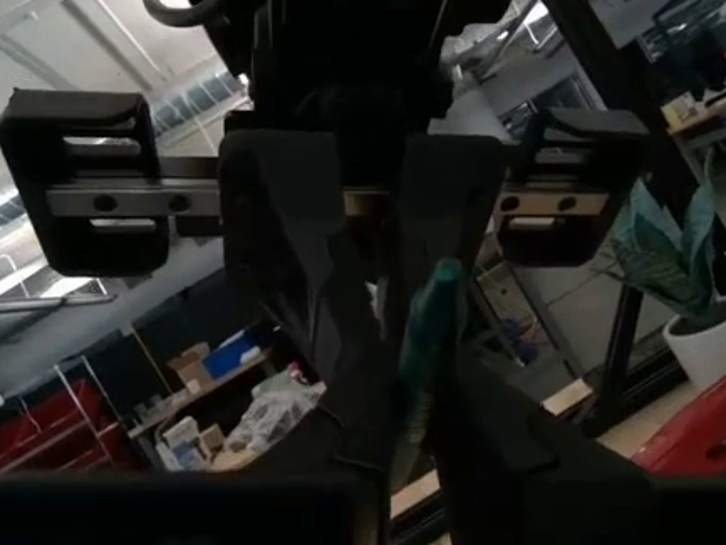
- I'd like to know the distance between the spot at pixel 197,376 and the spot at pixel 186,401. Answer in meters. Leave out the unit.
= 0.23
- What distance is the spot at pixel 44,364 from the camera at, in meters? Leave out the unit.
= 4.60
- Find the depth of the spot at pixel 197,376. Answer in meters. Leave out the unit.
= 4.46
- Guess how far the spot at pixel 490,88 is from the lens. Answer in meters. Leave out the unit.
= 5.05
